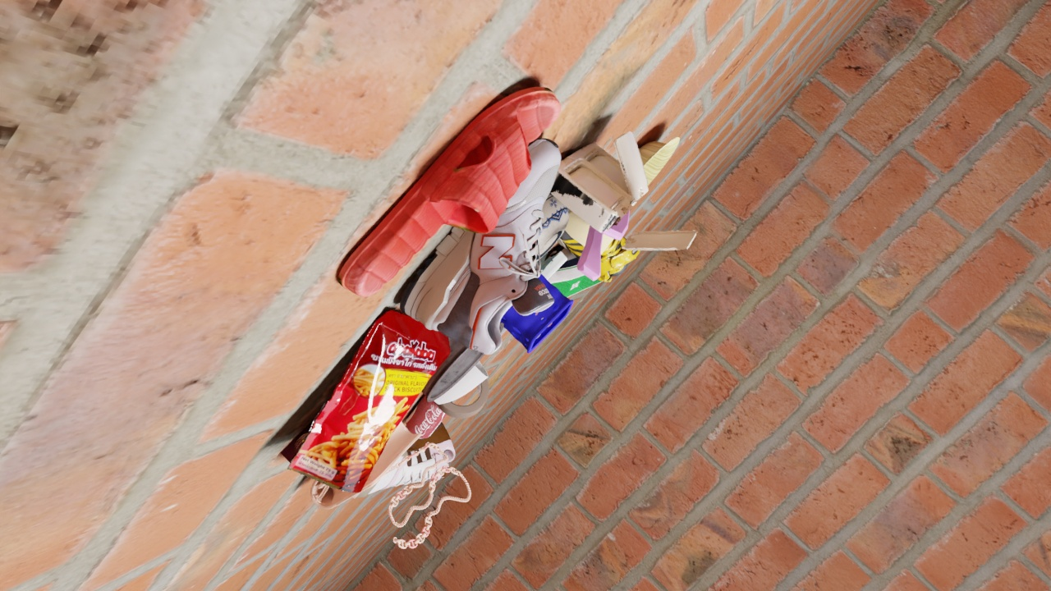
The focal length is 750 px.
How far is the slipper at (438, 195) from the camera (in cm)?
64.4
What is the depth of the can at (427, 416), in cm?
135.6
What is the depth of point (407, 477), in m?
1.048
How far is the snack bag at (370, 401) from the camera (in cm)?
85.3
